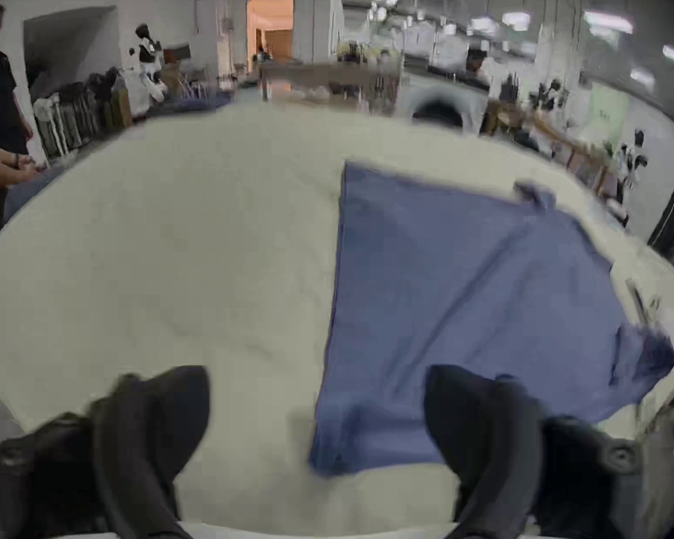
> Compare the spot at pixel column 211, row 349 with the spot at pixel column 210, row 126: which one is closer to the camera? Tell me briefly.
The spot at pixel column 211, row 349, it seems.
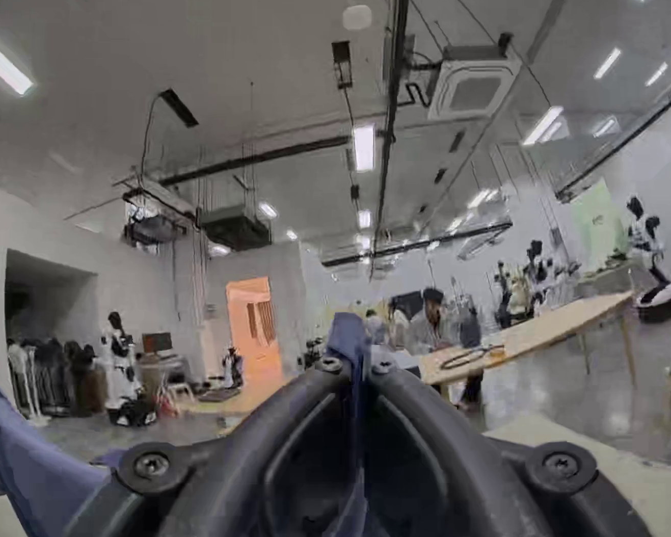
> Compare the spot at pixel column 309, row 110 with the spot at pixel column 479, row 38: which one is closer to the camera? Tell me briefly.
The spot at pixel column 479, row 38, it seems.
